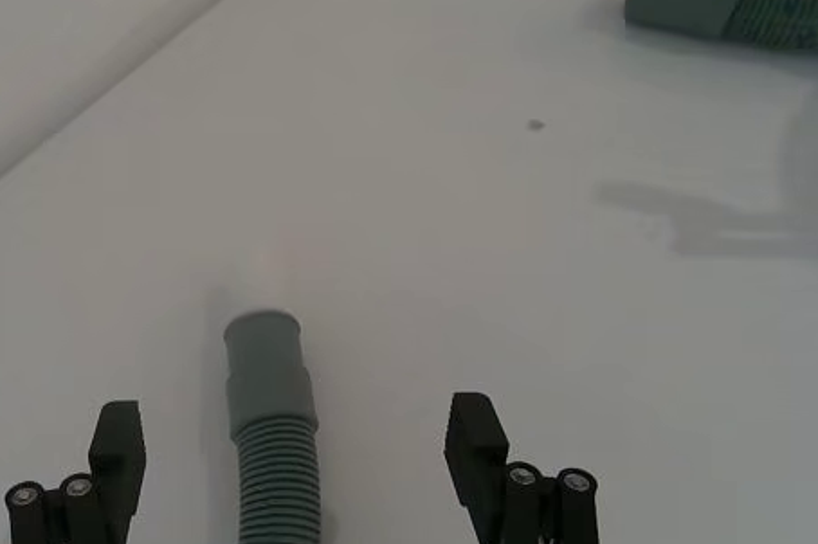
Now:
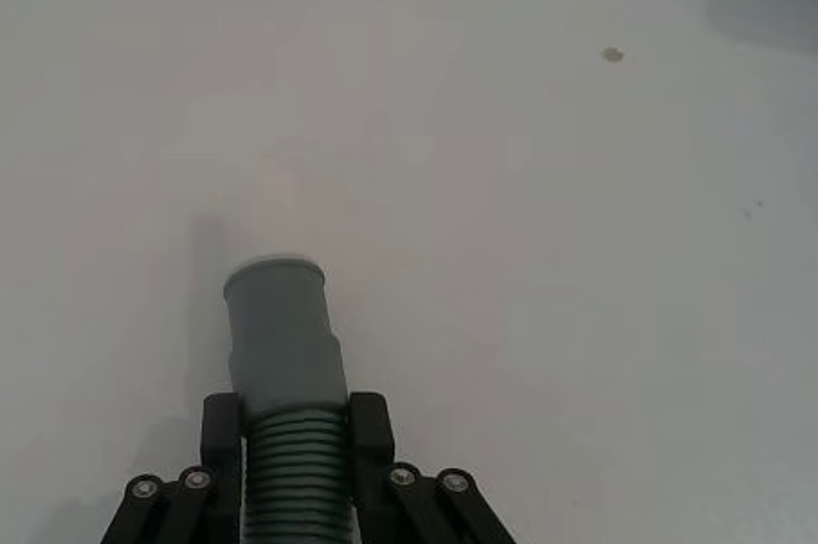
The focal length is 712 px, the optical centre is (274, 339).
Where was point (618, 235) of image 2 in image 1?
[546, 265]
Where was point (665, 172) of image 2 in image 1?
[580, 213]
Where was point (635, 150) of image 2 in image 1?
[555, 199]
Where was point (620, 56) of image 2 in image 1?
[541, 125]
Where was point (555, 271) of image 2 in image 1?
[498, 298]
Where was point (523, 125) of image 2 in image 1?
[465, 190]
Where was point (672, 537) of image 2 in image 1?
[604, 489]
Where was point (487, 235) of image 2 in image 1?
[443, 277]
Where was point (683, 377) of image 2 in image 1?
[605, 368]
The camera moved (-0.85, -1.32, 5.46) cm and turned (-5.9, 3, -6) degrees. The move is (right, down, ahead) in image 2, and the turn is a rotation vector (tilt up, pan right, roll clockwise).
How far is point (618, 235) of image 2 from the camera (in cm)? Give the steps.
Same point in image 1: (546, 265)
Lens distortion: small
Without the rotation = (546, 265) rotated by (5.9, -3, 6) degrees = (518, 219)
Shift in x = 518 - 618 = -100 px
Pixels from centre = 518 - 274 = 244 px
Depth = (focal length * move right - pixels from centre * move ahead) / shift = (712 * (-0.85) - 244 * 5.46) / (-100) = (-605.2 - 1332.24) / (-100) = -1937.44 / (-100) = 19.4 cm
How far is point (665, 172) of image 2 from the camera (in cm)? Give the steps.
Same point in image 1: (580, 213)
Lens distortion: small
Without the rotation = (580, 213) rotated by (5.9, -3, 6) degrees = (558, 171)
Shift in x = 558 - 665 = -107 px
Pixels from centre = 558 - 274 = 284 px
Depth = (focal length * move right - pixels from centre * move ahead) / shift = (712 * (-0.85) - 284 * 5.46) / (-107) = (-605.2 - 1550.64) / (-107) = -2155.84 / (-107) = 20.1 cm
